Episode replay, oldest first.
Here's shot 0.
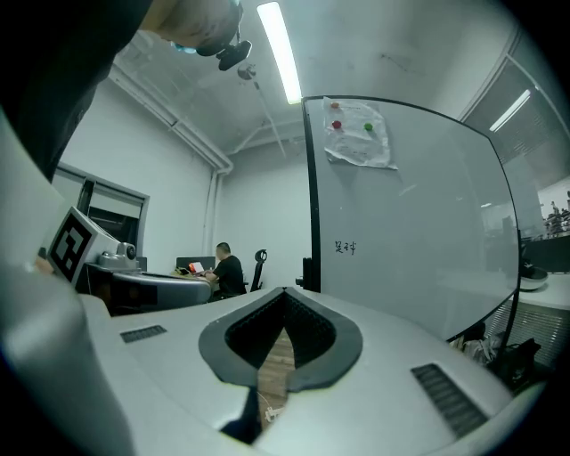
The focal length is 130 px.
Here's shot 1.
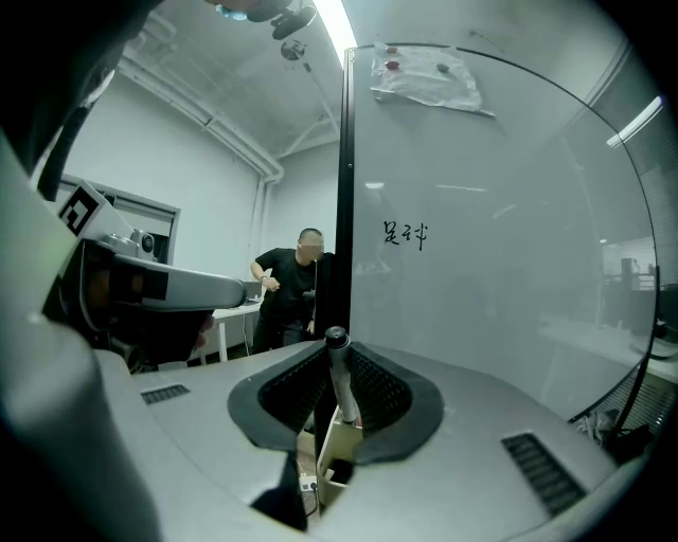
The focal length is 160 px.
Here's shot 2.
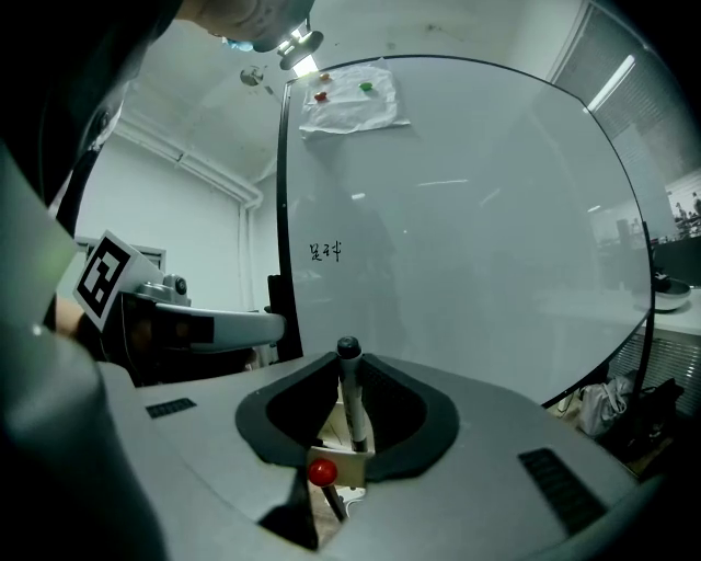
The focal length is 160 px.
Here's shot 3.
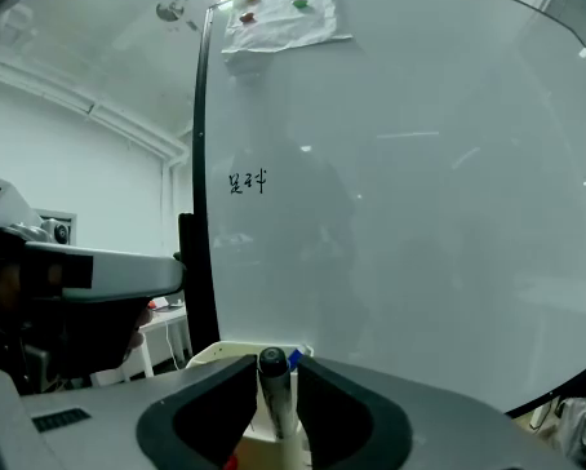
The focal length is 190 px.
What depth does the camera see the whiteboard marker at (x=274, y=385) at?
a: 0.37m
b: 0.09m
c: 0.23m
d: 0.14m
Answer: b
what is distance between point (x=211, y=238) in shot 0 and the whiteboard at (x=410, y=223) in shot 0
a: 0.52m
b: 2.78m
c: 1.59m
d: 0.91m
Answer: b
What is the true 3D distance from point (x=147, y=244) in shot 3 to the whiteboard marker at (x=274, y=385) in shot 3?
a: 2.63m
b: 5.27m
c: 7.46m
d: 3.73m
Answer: a
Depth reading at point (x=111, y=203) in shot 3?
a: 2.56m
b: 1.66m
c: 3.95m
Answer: b
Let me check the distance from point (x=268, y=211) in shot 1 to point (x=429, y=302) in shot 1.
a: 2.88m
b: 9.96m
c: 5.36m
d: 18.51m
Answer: a
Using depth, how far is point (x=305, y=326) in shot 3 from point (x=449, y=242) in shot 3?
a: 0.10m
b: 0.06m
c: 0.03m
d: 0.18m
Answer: d
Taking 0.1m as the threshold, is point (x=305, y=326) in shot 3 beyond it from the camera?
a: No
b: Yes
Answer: b
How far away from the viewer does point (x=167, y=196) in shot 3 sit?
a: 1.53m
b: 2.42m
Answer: b
